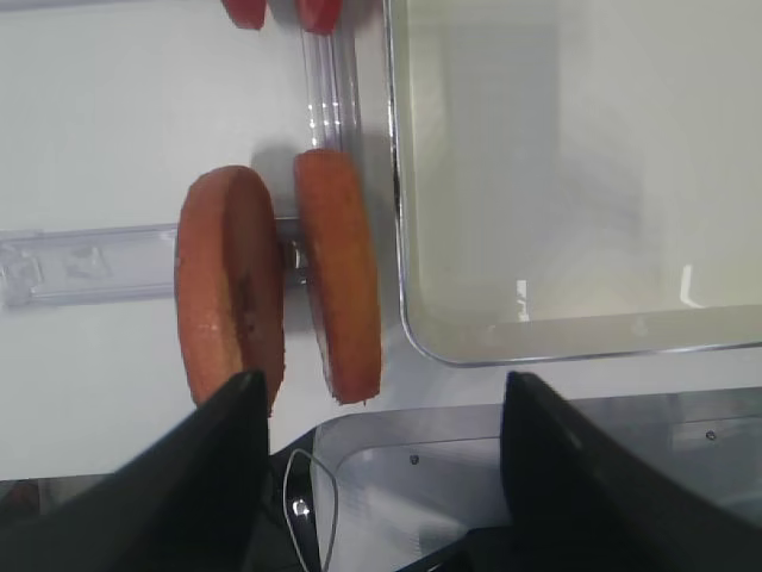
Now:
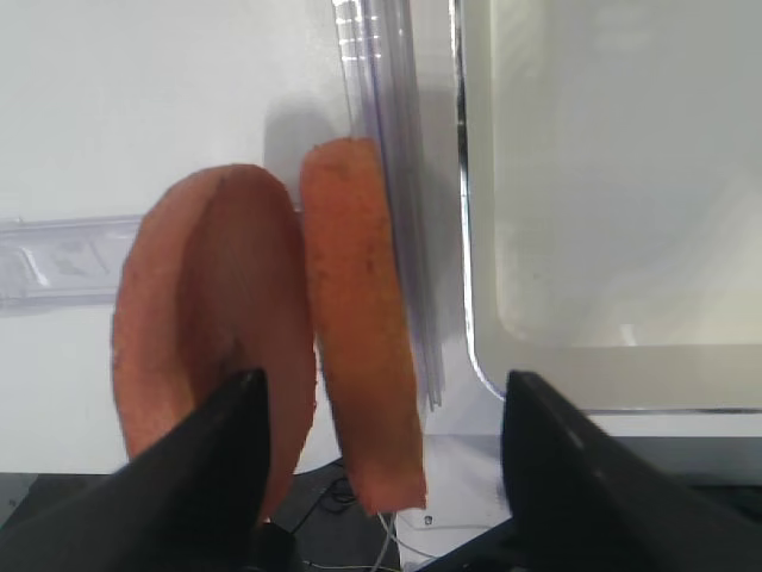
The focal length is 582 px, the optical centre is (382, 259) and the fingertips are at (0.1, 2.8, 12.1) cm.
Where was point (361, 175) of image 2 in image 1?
[342, 173]
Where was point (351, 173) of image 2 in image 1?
[336, 171]
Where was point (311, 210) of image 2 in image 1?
[306, 195]
